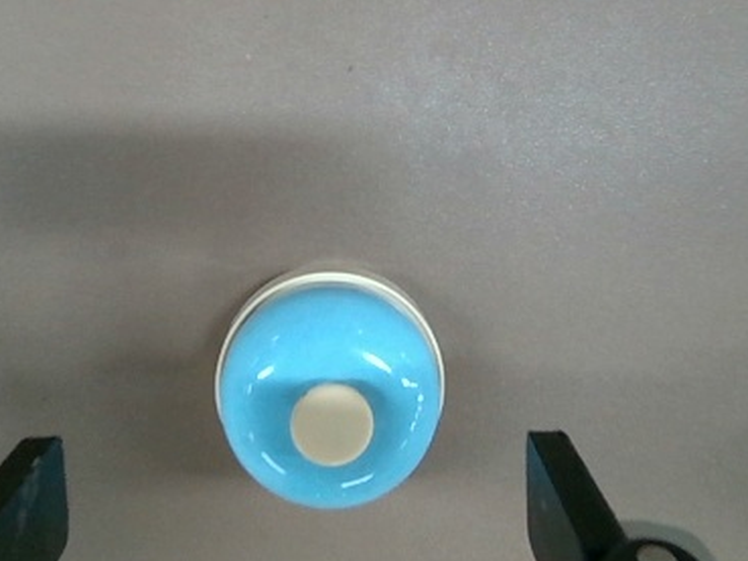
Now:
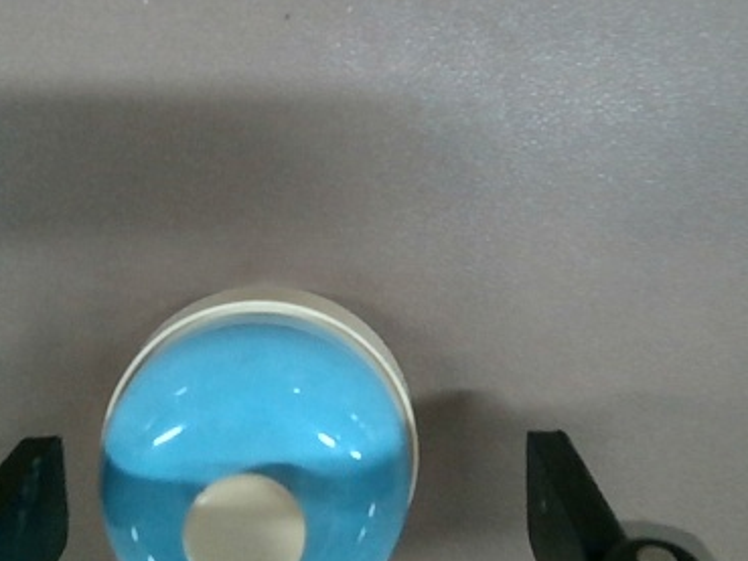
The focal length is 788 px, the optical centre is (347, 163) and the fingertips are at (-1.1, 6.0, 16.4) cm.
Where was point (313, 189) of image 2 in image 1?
[366, 193]
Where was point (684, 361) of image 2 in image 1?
[637, 322]
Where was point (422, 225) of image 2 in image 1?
[447, 221]
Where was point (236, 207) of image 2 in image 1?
[311, 206]
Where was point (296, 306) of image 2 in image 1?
[357, 277]
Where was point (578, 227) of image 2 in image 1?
[560, 223]
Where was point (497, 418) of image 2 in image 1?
[501, 363]
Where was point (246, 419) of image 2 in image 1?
[328, 351]
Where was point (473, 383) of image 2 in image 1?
[483, 337]
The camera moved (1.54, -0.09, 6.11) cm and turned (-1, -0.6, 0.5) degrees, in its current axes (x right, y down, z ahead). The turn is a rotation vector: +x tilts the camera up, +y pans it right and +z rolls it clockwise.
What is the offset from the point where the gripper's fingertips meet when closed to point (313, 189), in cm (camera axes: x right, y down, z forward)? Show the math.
In image 1: (366, 193)
Lens distortion: small
Without the rotation = (366, 193) rotated by (1, 0.6, -0.5) degrees = (374, 179)
Disparity in x = 374 - 313 = 61 px
Pixels from centre = 374 - 347 = 27 px
Depth = (focal length * move right - pixels from centre * move ahead) / disparity = (788 * 1.54 - 27 * 6.11) / 61 = (1213.52 - 164.97) / 61 = 1048.55 / 61 = 17.2 cm
Right of the camera = (x - centre x) * depth / focal length = (313 - 347) * 17.2 / 788 = -0.7 cm
Down from the camera = (y - centre y) * depth / focal length = (189 - 163) * 17.2 / 788 = 0.6 cm
From the fingertips = (right, down, depth) - fingertips = (-0.7, 0.6, 17.2) - (-1.1, 6.0, 16.4) = (0.4, -5.4, 0.8) cm
Between the fingers? no
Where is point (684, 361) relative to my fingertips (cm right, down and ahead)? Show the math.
In image 1: (637, 322)
Lens distortion: small
Without the rotation = (637, 322) rotated by (1, 0.6, -0.5) degrees = (647, 306)
Disparity in y = 306 - 361 = -55 px
Pixels from centre = 306 - 163 = 143 px
Depth = (focal length * move down - pixels from centre * move ahead) / disparity = (788 * (-0.09) - 143 * 6.11) / (-55) = (-70.92 - 873.73) / (-55) = -944.65 / (-55) = 17.2 cm
Right of the camera = (x - centre x) * depth / focal length = (684 - 347) * 17.2 / 788 = 7.4 cm
Down from the camera = (y - centre y) * depth / focal length = (361 - 163) * 17.2 / 788 = 4.3 cm
From the fingertips = (right, down, depth) - fingertips = (7.4, 4.3, 17.2) - (-1.1, 6.0, 16.4) = (8.5, -1.7, 0.8) cm
Between the fingers? no
